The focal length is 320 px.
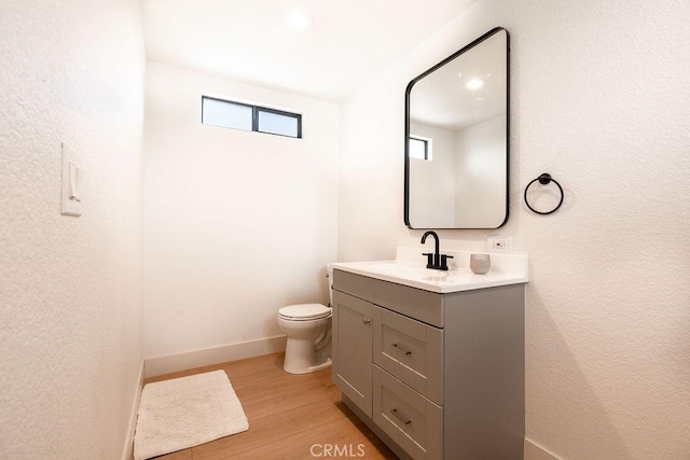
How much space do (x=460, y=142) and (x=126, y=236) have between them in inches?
75.5

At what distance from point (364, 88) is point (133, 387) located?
2828 millimetres

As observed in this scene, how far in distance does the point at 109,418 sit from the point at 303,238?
2173mm

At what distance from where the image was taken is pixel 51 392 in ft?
1.88

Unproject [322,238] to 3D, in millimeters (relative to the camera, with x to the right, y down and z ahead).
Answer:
(-225, 88, 3270)

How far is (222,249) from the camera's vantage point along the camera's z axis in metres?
2.79

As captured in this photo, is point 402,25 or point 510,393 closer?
point 510,393

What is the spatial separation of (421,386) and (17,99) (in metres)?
1.52

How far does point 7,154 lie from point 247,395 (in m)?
2.19

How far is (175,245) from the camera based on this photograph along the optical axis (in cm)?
261

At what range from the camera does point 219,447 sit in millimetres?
1714

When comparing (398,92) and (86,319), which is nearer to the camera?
(86,319)

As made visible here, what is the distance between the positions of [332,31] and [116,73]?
4.68ft

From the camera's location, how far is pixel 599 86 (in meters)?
1.36

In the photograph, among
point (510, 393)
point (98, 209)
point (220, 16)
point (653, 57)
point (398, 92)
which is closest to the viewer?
point (98, 209)

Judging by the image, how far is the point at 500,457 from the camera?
150 centimetres

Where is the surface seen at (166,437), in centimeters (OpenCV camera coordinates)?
(-98, 115, 177)

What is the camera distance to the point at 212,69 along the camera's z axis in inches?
106

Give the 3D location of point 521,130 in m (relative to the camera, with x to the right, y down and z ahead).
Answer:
(0.90, -0.51, 1.65)

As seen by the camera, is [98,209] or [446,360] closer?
[98,209]

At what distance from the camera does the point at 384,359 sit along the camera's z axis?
164cm

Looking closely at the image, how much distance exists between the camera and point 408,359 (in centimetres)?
150

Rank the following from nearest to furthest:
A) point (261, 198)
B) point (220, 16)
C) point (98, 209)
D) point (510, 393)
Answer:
point (98, 209)
point (510, 393)
point (220, 16)
point (261, 198)
